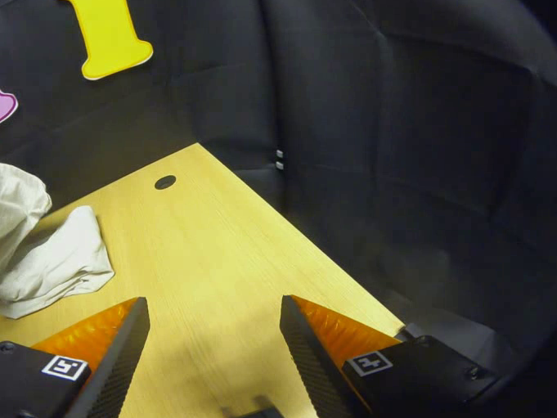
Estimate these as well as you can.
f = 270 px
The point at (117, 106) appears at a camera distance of 47 cm.
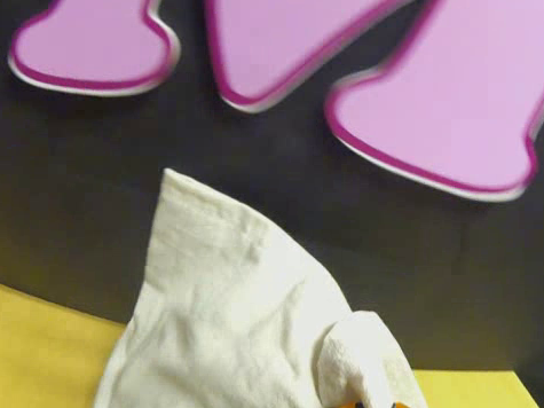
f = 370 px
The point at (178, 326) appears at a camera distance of 22 cm.
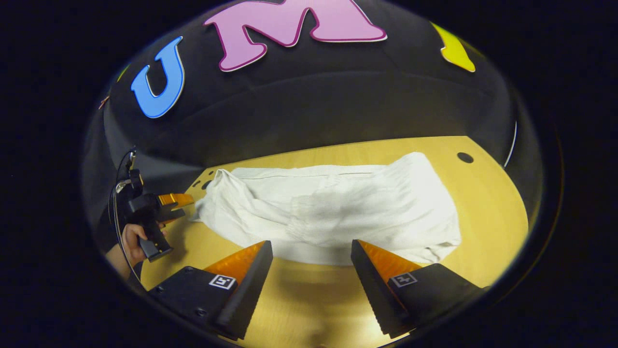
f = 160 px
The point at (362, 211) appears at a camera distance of 22 cm.
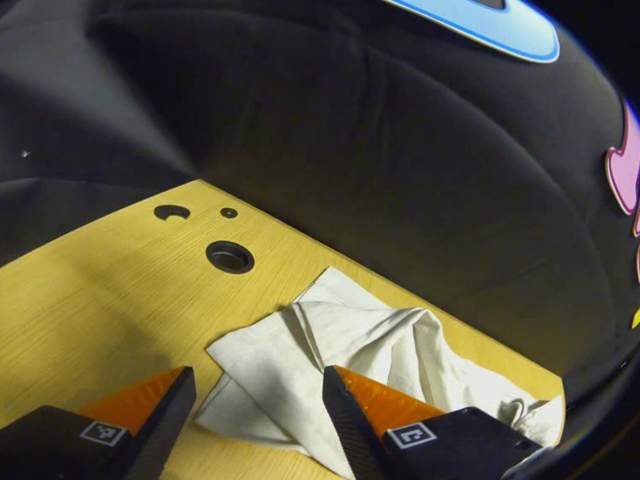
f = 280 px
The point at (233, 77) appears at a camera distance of 24 cm.
